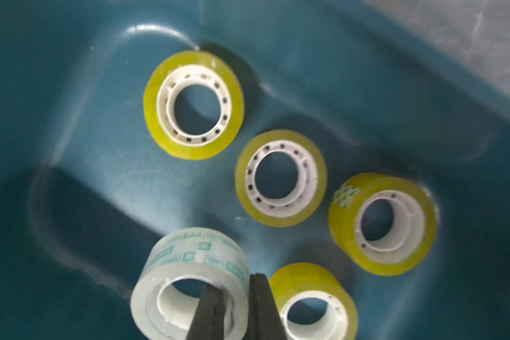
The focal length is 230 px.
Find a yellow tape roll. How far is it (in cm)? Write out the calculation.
Pixel: (191, 67)
Edge pixels: (144, 105), (244, 105)
Size in pixels = 244 − 144 = 100 px
Actual size ≈ 4.9 cm
Depth = focal length × actual size / size in pixels = 230 × 4.9 / 100 = 11.3 cm
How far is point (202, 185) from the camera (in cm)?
13.1
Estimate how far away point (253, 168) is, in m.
0.120
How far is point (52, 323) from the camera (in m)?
0.102
